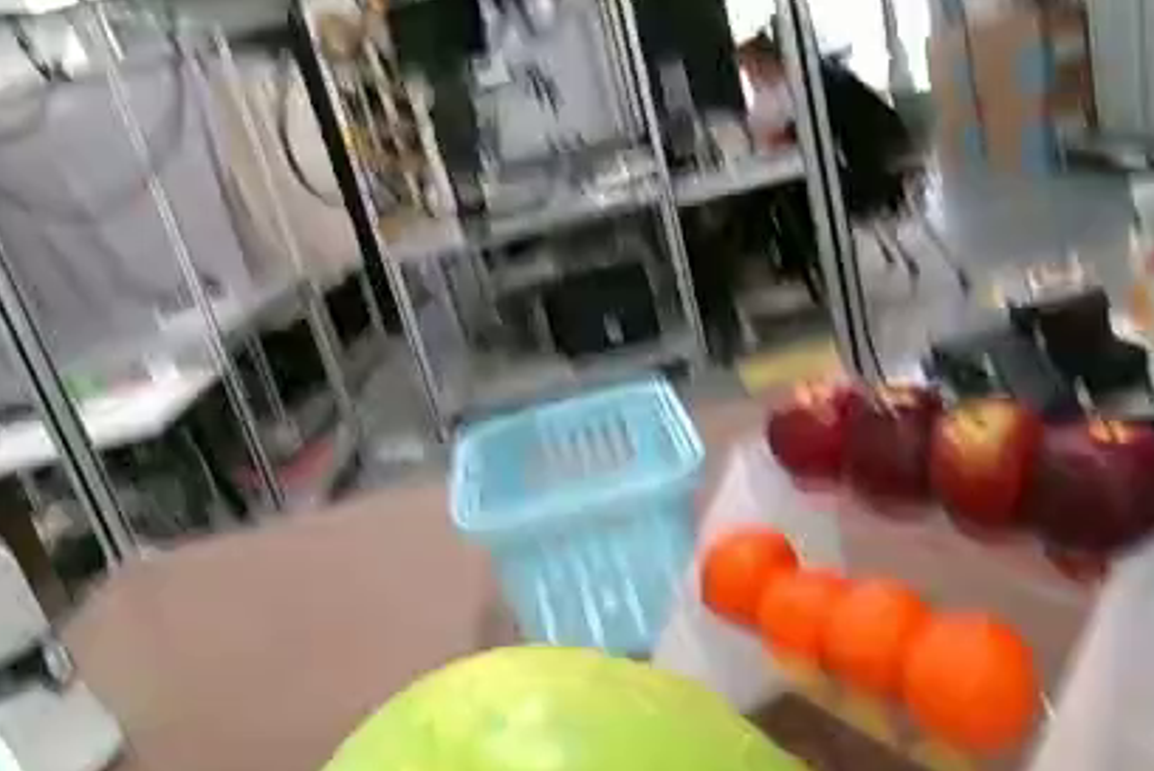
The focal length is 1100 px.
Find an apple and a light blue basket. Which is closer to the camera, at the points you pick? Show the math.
Apple: pixel (1107, 475), depth ≈ 55.7 cm
Light blue basket: pixel (591, 518), depth ≈ 93.6 cm
Depths: 55.7 < 93.6
Closer: apple
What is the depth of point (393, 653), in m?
1.14
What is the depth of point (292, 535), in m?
1.57
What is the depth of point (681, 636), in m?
0.89
